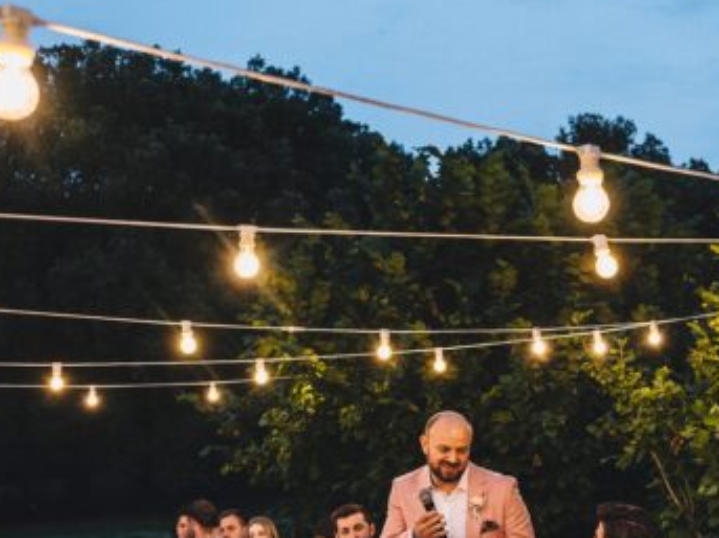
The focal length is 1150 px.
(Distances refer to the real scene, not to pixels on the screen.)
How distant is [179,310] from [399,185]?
12.6 m

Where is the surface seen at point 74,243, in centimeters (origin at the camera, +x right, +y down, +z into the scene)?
(-542, -45, 2260)

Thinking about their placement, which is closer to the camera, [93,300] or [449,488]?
[449,488]

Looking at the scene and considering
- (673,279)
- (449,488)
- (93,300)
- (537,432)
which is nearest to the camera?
(449,488)

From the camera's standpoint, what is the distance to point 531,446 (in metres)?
8.18

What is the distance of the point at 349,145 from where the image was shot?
2466 cm

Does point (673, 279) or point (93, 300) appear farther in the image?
point (93, 300)

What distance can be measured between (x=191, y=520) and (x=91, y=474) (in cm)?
1542

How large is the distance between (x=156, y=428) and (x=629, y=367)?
16.6 metres

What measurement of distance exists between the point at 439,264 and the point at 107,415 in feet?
48.5

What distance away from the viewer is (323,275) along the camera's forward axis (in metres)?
9.78

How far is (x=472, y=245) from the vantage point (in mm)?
9387

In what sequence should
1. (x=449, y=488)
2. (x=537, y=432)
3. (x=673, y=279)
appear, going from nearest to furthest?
1. (x=449, y=488)
2. (x=537, y=432)
3. (x=673, y=279)

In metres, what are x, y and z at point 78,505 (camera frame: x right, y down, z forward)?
(-5.62, 4.78, 23.31)

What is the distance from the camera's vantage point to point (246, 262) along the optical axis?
14.6 feet

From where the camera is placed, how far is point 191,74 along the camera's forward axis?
25.2 metres

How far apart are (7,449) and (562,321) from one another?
16.1 meters

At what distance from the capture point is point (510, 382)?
829cm

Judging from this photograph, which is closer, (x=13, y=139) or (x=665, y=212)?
(x=665, y=212)

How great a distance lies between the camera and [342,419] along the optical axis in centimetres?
882

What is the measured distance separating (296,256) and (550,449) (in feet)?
9.45

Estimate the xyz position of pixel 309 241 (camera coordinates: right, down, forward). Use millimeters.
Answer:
(-426, -229, 10074)

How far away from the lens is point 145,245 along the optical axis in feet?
72.0
